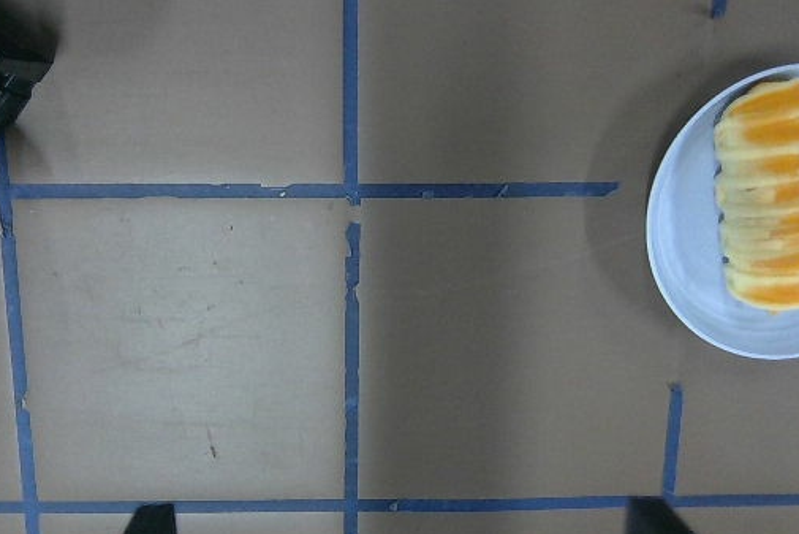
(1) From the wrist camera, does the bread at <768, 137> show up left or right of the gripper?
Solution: Right
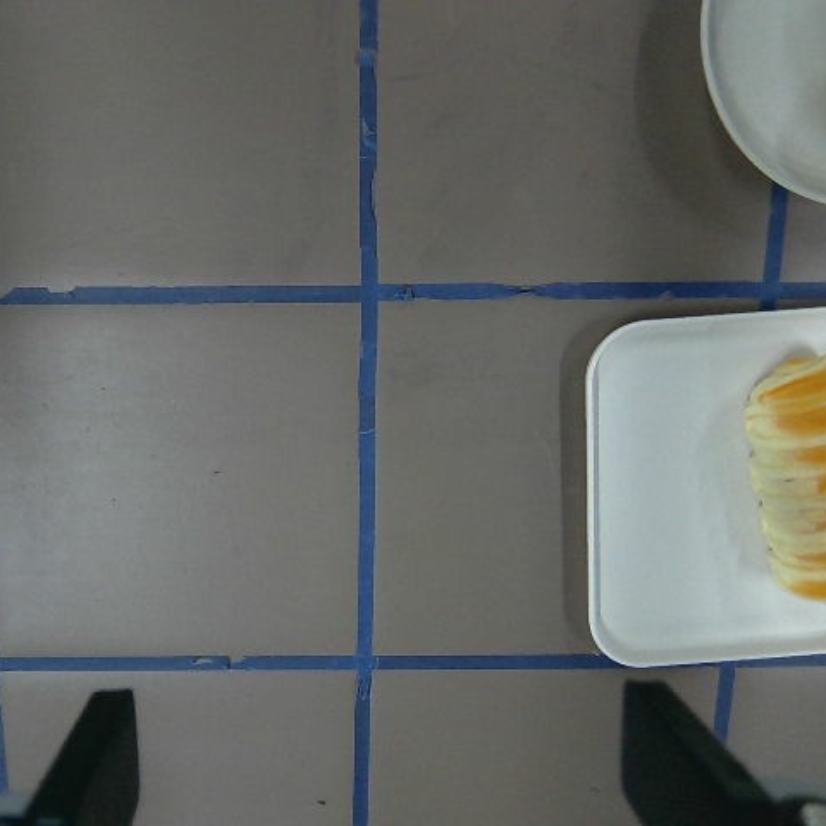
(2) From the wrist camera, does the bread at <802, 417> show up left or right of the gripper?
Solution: Right
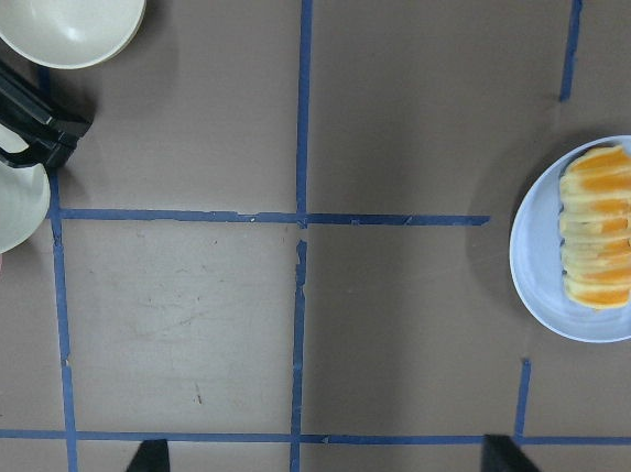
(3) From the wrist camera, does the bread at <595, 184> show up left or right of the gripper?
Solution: Right
